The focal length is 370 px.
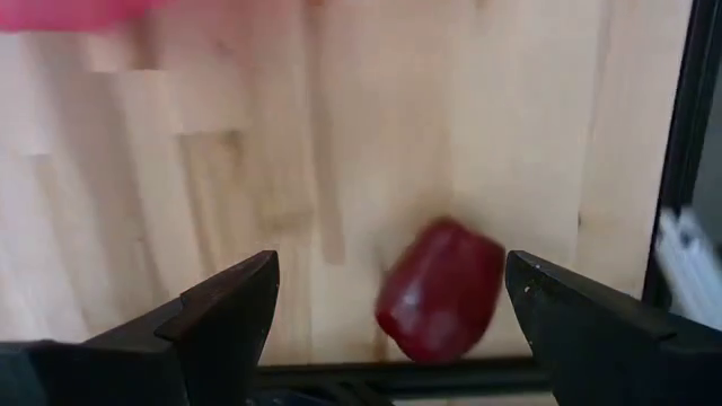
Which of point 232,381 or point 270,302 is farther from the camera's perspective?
point 270,302

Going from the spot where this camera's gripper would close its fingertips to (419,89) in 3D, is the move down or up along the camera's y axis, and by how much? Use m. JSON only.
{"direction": "up", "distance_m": 0.092}

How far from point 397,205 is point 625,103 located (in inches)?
6.34

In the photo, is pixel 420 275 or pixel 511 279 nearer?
pixel 511 279

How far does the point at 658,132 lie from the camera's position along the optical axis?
0.238 m

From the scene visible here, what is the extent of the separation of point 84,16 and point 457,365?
1.125ft

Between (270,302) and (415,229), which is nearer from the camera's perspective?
(270,302)

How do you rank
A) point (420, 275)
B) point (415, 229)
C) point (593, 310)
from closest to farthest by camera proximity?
point (593, 310) → point (420, 275) → point (415, 229)

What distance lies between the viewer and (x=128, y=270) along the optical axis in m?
0.264

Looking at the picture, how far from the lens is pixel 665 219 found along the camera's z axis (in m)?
0.252

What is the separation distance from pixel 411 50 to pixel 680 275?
0.755 feet

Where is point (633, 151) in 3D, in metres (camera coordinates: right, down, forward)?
(0.180, -0.037, 0.242)

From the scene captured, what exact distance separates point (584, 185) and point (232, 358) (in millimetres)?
252

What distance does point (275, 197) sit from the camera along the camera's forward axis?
0.249m

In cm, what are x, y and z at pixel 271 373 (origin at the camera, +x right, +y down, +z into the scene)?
(-7.2, 13.0, 28.1)

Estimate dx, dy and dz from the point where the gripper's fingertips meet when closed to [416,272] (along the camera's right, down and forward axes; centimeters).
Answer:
(2.1, 2.0, 10.5)

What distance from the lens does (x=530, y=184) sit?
248 millimetres

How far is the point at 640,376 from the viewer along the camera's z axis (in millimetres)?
62

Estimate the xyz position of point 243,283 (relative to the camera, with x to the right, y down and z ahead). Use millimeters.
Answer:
(-27, 17, 82)

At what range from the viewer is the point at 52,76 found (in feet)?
0.741

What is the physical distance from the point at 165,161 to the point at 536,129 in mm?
246

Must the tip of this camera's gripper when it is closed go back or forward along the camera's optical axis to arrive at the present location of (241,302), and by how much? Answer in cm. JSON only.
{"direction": "back", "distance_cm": 2.9}

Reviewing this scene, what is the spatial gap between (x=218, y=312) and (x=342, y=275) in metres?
0.197

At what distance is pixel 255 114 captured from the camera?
0.765 feet

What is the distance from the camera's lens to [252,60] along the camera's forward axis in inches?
8.82

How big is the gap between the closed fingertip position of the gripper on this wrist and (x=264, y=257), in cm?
3.9

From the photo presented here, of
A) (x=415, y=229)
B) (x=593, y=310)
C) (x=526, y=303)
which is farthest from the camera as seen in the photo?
(x=415, y=229)
